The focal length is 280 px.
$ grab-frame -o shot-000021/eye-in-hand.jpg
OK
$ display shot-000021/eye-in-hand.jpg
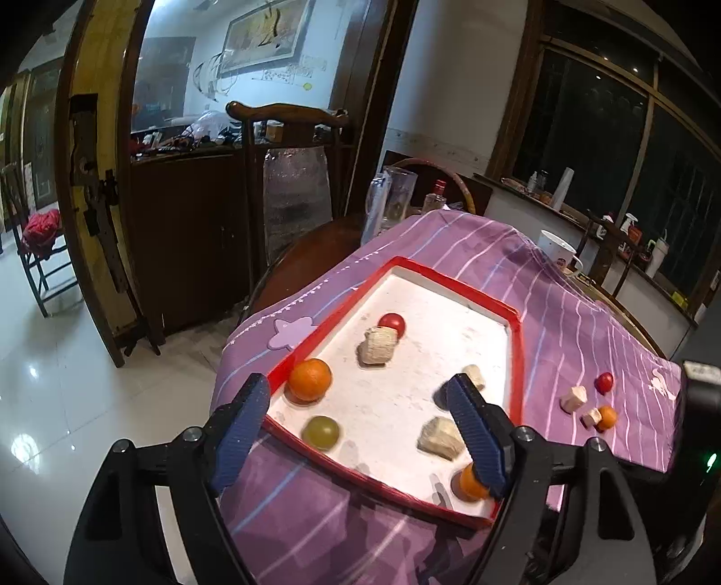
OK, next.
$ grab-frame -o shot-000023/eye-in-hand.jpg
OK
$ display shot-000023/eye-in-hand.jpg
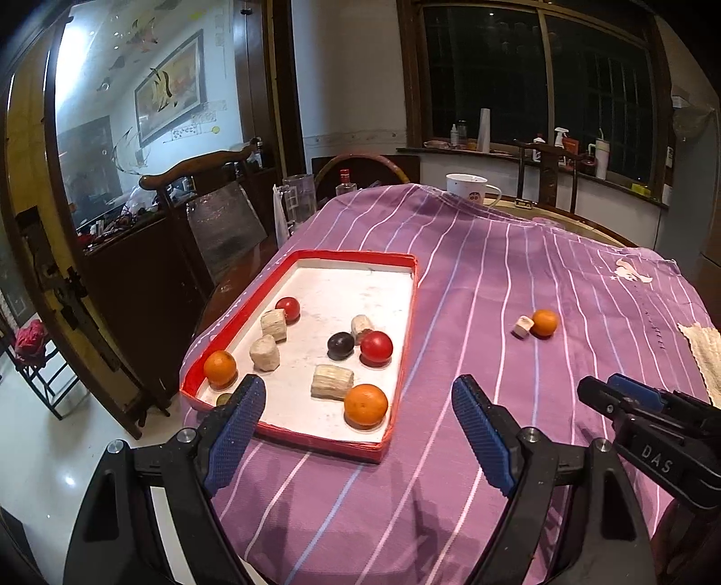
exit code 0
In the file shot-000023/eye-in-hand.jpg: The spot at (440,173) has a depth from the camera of 159.1 cm.
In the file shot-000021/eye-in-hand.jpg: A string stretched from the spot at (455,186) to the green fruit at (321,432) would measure 178.6 cm.
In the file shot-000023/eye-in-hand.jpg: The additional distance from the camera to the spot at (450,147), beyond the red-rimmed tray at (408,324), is 117.4 cm.
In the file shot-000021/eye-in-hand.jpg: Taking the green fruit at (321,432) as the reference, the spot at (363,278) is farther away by 21.4 cm.
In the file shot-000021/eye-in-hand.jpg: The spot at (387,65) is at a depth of 125.7 cm.
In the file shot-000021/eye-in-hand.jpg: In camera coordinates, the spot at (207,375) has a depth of 104.6 cm.
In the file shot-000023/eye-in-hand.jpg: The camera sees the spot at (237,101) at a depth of 127.4 cm.
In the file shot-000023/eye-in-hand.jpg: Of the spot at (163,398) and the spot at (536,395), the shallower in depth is the spot at (536,395).
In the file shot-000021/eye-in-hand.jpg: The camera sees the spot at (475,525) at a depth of 13.5 cm.
